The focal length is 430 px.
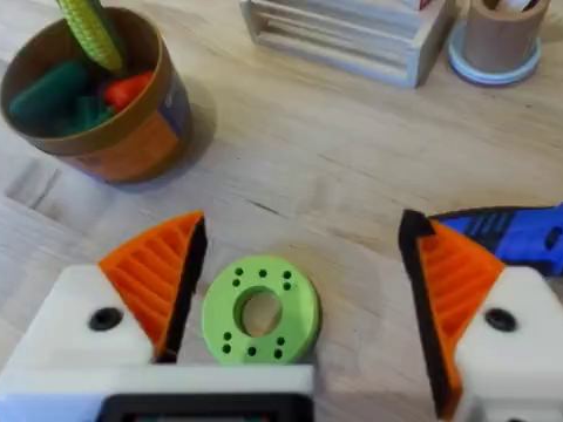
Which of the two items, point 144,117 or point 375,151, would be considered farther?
point 375,151

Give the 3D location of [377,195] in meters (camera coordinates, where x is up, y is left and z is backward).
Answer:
(0.013, -0.081, -0.362)

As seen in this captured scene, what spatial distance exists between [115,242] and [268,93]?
202 millimetres

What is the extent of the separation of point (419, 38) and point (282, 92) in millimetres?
137

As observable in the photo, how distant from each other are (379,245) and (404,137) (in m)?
0.104

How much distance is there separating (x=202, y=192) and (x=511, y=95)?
0.292 m

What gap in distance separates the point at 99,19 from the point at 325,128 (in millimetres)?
212

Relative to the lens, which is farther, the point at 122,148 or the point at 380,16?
the point at 380,16

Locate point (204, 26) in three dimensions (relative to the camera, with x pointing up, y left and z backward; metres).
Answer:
(0.208, 0.086, -0.482)

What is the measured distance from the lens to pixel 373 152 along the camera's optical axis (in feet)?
1.242

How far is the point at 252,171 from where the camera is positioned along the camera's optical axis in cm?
39.3

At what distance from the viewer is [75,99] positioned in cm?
38.0

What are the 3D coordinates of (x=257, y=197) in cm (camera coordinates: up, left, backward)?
(1.2, 2.1, -38.1)

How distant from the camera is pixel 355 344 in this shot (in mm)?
317

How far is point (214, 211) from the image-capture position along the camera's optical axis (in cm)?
38.4

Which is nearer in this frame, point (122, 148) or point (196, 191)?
point (122, 148)

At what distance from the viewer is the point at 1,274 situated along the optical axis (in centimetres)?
39.7

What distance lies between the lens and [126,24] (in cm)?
37.3

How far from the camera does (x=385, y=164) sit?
0.372 meters

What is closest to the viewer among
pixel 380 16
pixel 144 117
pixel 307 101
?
pixel 144 117

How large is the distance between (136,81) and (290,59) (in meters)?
0.156

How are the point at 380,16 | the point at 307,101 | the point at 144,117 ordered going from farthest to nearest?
the point at 307,101 → the point at 380,16 → the point at 144,117

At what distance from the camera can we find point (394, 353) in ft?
1.017
